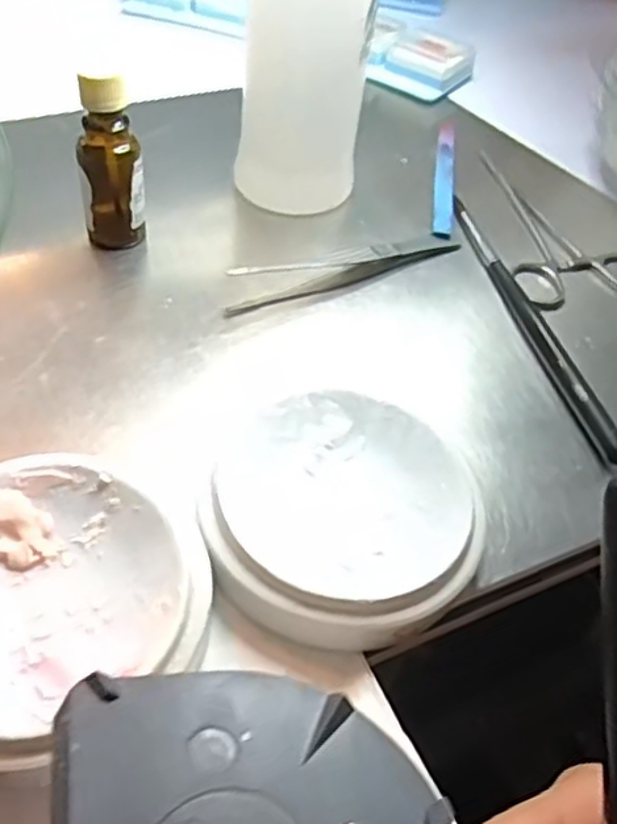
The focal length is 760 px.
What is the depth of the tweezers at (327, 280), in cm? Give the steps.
Opposite edges: (223, 316), (448, 241)
Real span across the view ≈ 10.6 cm
Apparent span = √((448 - 223)² + (316 - 241)²) = 237 px
Distance = focal length · real span / apparent span = 760 · 10.6 / 237 = 34.0 cm
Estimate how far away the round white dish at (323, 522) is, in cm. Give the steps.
Opposite edges: (197, 520), (483, 520)
Real span across the view ≈ 9.1 cm
Apparent span = 483 - 197 = 286 px
Distance = focal length · real span / apparent span = 760 · 9.1 / 286 = 24.2 cm
